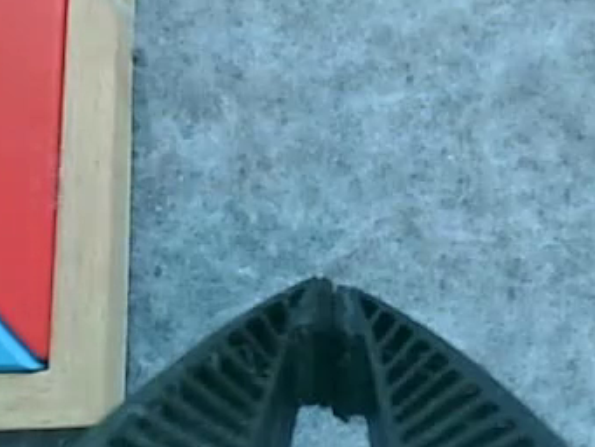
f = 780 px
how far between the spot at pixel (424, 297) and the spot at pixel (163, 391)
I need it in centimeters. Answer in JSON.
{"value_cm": 5.3}

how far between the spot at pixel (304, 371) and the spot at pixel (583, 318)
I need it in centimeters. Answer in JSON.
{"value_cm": 5.2}

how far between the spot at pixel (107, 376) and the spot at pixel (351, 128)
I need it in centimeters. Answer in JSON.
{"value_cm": 5.9}

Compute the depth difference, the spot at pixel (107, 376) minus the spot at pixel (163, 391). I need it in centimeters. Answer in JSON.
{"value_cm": 3.6}

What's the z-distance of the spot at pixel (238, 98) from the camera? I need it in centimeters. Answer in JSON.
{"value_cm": 14.8}

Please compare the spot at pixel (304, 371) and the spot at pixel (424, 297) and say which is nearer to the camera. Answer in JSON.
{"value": "spot at pixel (304, 371)"}

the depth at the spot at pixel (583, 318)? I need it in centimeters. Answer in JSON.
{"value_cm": 13.2}

